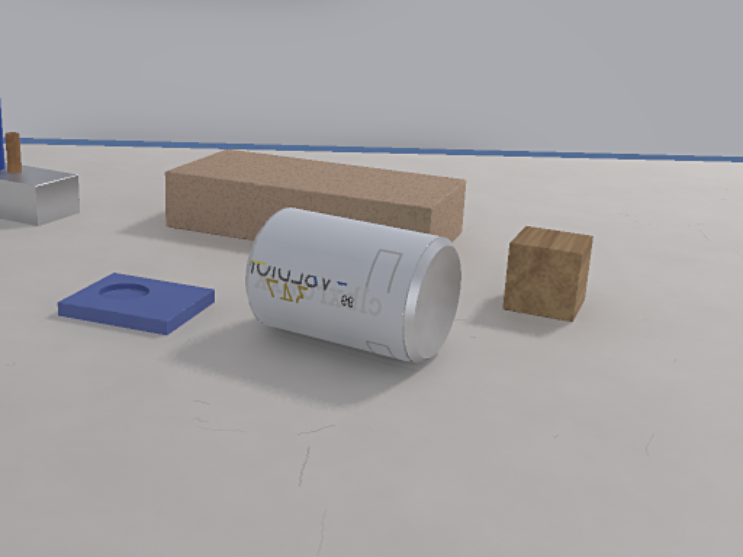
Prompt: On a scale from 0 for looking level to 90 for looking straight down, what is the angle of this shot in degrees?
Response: 19

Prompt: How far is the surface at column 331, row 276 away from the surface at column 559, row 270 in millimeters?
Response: 170

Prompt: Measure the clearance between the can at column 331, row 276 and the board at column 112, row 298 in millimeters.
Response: 45

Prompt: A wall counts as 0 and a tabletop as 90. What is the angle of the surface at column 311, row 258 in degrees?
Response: 34

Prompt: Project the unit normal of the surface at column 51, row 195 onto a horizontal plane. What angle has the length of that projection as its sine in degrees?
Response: 90

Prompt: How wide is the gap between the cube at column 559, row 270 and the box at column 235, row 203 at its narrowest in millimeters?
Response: 73

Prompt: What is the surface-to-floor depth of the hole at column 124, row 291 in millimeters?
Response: 4

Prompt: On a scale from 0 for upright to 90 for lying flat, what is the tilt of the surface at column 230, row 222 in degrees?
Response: 0

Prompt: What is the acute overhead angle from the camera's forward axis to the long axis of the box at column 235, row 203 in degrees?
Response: 72

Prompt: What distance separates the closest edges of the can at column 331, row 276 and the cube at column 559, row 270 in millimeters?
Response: 69

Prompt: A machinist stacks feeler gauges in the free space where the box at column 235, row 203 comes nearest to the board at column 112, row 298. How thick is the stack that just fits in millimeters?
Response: 136

